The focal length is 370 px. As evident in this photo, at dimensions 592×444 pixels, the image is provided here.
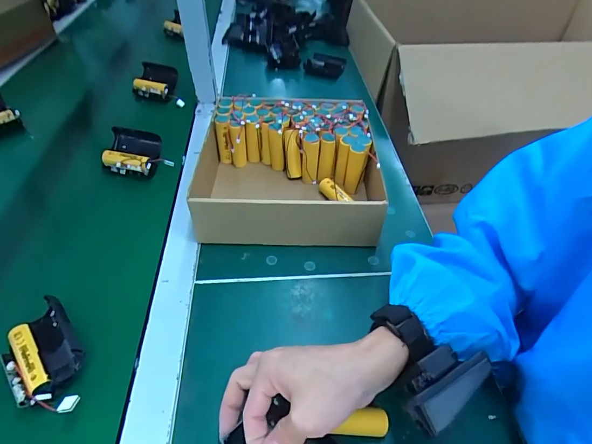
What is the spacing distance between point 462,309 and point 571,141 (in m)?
0.16

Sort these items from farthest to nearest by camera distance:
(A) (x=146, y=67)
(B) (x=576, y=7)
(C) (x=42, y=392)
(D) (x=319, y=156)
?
(B) (x=576, y=7) → (A) (x=146, y=67) → (D) (x=319, y=156) → (C) (x=42, y=392)

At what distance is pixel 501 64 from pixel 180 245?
0.63 metres

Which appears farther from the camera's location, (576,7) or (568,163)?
(576,7)

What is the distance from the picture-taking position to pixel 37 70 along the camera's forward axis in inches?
40.09

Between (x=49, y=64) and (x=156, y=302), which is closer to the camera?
(x=156, y=302)

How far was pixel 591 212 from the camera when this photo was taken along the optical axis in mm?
249

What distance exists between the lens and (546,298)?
30.9 centimetres

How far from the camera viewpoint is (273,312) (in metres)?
0.40

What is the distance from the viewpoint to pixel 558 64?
0.65 metres

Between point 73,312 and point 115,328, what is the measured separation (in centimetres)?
11.9

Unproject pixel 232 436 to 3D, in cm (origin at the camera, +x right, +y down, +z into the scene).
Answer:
(-4.9, 16.6, 28.5)

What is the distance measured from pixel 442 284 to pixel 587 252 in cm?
10.1

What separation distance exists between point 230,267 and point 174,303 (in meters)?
0.07

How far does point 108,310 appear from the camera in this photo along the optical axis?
3.501 feet

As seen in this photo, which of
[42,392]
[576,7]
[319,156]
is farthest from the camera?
[576,7]

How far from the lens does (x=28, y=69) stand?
999mm

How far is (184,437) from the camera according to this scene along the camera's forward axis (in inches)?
12.35

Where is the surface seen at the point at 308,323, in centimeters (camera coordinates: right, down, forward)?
(1.3, 10.8, 39.4)

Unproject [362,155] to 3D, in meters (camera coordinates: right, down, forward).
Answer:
(0.087, -0.087, 0.483)

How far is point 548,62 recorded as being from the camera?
25.69 inches

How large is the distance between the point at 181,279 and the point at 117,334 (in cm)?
78.4
